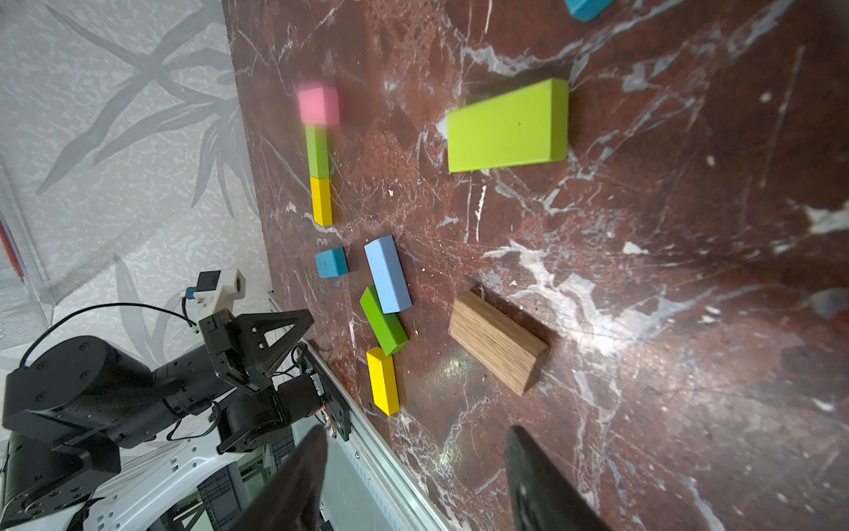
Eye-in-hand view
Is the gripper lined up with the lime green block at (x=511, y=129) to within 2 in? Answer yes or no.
no

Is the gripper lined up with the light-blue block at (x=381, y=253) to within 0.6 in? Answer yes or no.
no

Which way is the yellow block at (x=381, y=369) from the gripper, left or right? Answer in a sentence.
The side of the gripper that the yellow block at (x=381, y=369) is on is the left.

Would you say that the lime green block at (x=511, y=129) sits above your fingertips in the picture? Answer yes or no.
Yes.

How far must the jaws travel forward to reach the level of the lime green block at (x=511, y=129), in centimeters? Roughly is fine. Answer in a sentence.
In the pointing direction, the distance still to close between the jaws and the lime green block at (x=511, y=129) is 9 cm.

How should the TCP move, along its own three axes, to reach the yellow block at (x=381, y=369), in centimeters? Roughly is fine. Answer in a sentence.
Using the gripper's own axes, the move from the fingertips to the yellow block at (x=381, y=369) is 4 cm to the left, 13 cm down and 16 cm forward.

